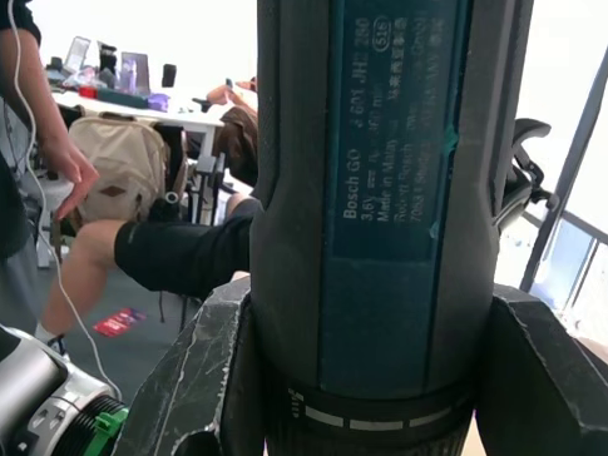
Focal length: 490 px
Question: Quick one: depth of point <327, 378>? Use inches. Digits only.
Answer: 2.8

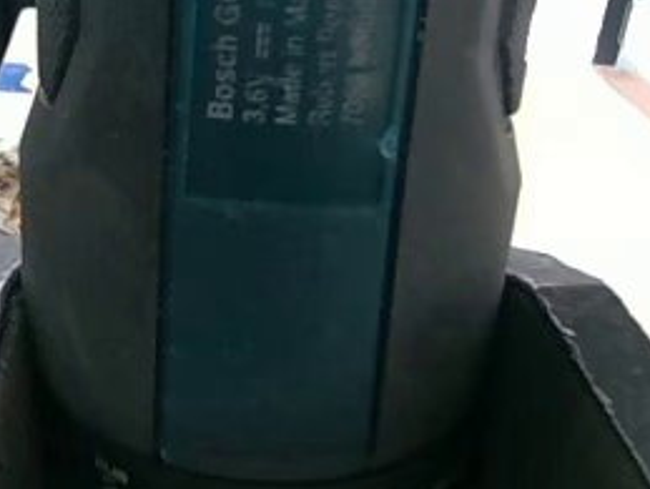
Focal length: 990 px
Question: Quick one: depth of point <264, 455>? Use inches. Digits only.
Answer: 2.8

